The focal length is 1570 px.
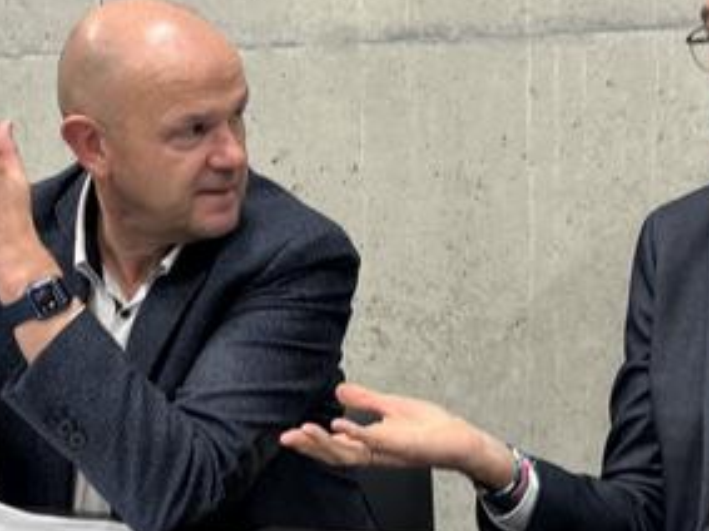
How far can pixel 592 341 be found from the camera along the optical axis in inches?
118

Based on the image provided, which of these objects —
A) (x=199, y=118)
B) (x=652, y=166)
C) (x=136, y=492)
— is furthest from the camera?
(x=652, y=166)

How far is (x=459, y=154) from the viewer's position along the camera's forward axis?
10.1 feet

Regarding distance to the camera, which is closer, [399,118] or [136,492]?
[136,492]

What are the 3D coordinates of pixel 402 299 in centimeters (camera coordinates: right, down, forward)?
(10, 7, 316)

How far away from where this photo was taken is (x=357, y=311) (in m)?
3.22

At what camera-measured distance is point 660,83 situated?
2931 mm

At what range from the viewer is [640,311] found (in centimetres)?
231

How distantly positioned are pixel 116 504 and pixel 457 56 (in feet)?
4.97

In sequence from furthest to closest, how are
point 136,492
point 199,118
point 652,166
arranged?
point 652,166
point 199,118
point 136,492

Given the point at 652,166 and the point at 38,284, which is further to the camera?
the point at 652,166

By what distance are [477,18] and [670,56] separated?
383mm

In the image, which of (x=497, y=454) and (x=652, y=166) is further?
(x=652, y=166)

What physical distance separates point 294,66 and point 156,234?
1149 millimetres

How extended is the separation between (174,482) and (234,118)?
0.58m

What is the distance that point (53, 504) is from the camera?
2058 mm

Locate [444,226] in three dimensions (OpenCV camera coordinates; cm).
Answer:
(18, -8, 310)

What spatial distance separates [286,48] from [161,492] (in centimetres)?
162

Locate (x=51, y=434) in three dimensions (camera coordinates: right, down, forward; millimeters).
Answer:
(-352, 197, 1827)

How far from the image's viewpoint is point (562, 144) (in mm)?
2997

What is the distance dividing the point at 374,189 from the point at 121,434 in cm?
145

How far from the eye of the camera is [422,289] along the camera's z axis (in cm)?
313

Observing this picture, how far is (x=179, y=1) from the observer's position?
3.29m
